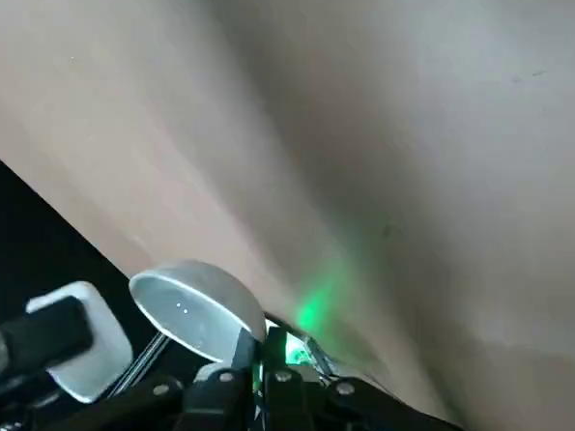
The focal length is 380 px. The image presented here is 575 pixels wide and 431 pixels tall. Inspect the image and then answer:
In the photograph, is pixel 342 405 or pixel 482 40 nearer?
pixel 342 405

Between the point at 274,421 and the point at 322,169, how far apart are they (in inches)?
12.08

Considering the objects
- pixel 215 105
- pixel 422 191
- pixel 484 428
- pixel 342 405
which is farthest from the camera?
pixel 484 428

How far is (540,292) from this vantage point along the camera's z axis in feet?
1.122

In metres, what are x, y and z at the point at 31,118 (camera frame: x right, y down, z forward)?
(-0.457, -0.173, 0.660)

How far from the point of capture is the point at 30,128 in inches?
27.28

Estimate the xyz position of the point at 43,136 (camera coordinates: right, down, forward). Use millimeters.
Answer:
(-456, -147, 690)

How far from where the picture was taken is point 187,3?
12.32 inches

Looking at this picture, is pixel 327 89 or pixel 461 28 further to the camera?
pixel 327 89

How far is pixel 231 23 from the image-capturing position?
30.5cm

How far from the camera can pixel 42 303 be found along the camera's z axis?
0.222 metres

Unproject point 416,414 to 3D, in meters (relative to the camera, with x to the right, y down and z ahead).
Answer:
(0.031, 0.048, 0.091)

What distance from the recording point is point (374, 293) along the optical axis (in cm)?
49.0

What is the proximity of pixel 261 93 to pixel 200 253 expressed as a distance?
1.407ft

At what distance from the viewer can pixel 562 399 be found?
17.51 inches

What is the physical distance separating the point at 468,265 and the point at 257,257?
12.52 inches

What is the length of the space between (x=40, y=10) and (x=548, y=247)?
22.59 inches

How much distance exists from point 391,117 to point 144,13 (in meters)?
0.249

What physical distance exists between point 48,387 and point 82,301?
2.18 inches

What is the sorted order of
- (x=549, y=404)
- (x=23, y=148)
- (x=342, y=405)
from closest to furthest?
(x=342, y=405)
(x=549, y=404)
(x=23, y=148)

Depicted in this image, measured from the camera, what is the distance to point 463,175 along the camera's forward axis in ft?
0.970

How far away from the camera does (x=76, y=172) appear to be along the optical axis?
0.736 meters

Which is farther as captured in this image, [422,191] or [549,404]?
[549,404]
